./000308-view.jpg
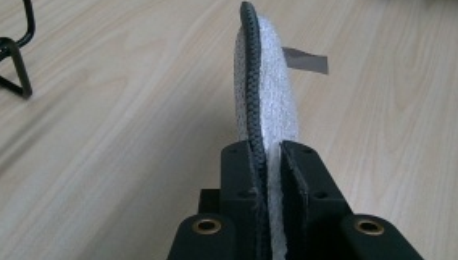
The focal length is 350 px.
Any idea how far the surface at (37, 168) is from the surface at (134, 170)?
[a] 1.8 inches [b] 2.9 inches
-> [a] 1.8 inches
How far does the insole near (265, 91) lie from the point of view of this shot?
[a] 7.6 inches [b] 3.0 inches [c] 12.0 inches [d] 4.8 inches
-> [d] 4.8 inches
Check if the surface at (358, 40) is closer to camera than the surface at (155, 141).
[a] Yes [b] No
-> [b] No
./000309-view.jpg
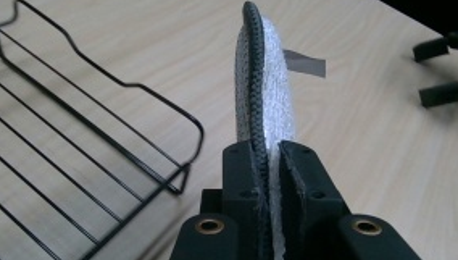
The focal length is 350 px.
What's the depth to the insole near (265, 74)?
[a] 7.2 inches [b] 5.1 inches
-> [b] 5.1 inches
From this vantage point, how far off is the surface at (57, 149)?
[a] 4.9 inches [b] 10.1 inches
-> [b] 10.1 inches
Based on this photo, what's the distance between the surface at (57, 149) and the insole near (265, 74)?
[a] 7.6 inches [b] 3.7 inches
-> [a] 7.6 inches
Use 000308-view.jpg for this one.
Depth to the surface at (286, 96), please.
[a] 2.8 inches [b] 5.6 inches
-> [b] 5.6 inches
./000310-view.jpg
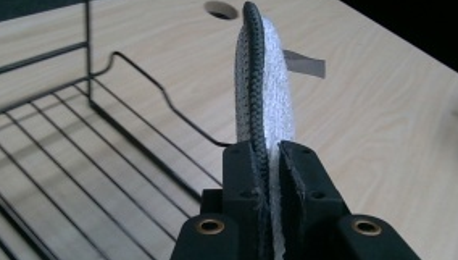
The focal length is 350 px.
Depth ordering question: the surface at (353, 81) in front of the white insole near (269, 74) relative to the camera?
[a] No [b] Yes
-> [a] No
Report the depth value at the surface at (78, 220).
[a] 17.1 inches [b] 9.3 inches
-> [b] 9.3 inches
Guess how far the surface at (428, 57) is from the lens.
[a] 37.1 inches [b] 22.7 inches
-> [b] 22.7 inches
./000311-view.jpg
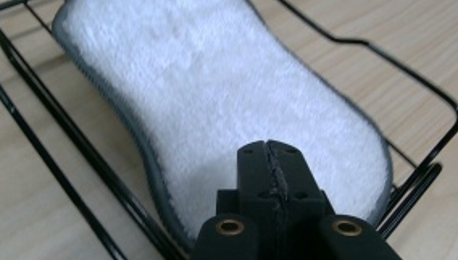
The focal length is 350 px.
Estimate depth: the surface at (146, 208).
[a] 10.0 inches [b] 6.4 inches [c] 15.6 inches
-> [b] 6.4 inches
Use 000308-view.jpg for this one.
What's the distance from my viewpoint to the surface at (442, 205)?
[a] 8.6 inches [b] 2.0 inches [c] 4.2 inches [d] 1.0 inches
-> [a] 8.6 inches
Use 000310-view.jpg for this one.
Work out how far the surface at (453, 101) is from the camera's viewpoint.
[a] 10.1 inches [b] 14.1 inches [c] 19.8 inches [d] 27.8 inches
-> [c] 19.8 inches
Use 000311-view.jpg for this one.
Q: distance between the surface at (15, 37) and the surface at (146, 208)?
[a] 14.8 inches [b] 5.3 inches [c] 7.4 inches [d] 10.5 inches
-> [b] 5.3 inches
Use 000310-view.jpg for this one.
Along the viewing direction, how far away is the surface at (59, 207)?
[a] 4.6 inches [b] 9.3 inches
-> [b] 9.3 inches
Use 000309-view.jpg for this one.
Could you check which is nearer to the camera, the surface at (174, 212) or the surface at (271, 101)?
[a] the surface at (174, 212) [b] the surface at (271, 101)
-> [b] the surface at (271, 101)
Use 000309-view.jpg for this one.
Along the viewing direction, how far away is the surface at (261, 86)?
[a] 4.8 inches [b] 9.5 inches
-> [a] 4.8 inches
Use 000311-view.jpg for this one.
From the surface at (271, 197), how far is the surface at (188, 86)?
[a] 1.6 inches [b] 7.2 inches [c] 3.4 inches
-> [c] 3.4 inches
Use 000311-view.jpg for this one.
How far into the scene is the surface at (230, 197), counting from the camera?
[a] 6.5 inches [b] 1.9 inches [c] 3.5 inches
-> [c] 3.5 inches
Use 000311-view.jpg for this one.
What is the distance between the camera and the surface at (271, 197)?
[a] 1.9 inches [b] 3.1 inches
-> [b] 3.1 inches
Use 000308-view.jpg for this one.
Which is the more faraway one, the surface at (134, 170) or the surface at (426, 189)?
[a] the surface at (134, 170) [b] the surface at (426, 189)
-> [b] the surface at (426, 189)
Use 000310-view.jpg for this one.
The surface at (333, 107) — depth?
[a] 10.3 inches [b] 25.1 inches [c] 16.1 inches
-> [c] 16.1 inches
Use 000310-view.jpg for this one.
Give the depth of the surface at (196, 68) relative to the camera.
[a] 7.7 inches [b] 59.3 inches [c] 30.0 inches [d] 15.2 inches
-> [d] 15.2 inches
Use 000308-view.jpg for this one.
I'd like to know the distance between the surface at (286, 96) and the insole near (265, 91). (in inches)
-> 0.9 inches
